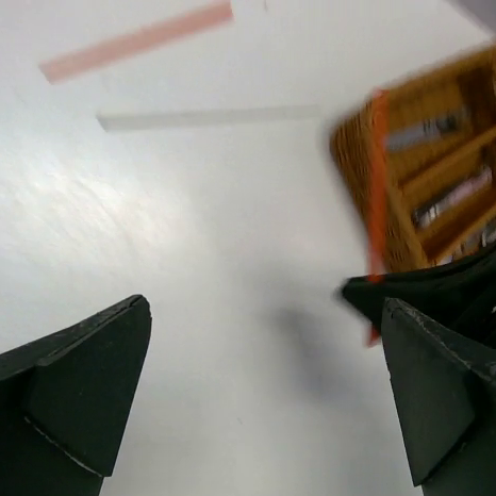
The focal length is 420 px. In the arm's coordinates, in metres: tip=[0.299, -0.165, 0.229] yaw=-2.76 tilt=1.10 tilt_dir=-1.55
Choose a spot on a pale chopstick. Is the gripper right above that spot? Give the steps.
Pale chopstick: pixel (212, 114)
Going straight down, the gripper lands at: (114, 302)
Error right in the image ≈ 0.078 m
Error up in the image ≈ 0.172 m
Image right, in the arm's axes = (cos(yaw), sin(yaw)) = (cos(-2.76), sin(-2.76)) = (-0.928, -0.372)
Image up, in the arm's axes = (-sin(yaw), cos(yaw)) = (0.372, -0.928)
Move = error right × image right + error up × image up = 0.078 × (-0.928, -0.372) + 0.172 × (0.372, -0.928) = (-0.008, -0.189) m
Target = tip + move = (0.299, -0.165) + (-0.008, -0.189) = (0.291, -0.354) m
Length of the move = √((-0.008)² + (-0.189)²) = 0.189 m
Lined up (within 0.02 m)? 0.189 ≥ 0.02, so no
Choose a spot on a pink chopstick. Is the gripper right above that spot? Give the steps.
Pink chopstick: pixel (138, 43)
Going straight down, the gripper lands at: (114, 302)
Error right in the image ≈ 0.008 m
Error up in the image ≈ 0.219 m
Image right, in the arm's axes = (cos(yaw), sin(yaw)) = (cos(-2.76), sin(-2.76)) = (-0.928, -0.372)
Image up, in the arm's axes = (-sin(yaw), cos(yaw)) = (0.372, -0.928)
Move = error right × image right + error up × image up = 0.008 × (-0.928, -0.372) + 0.219 × (0.372, -0.928) = (0.074, -0.206) m
Target = tip + move = (0.299, -0.165) + (0.074, -0.206) = (0.373, -0.371) m
Length of the move = √(0.074² + (-0.206)²) = 0.219 m
Lined up (within 0.02 m)? 0.219 ≥ 0.02, so no
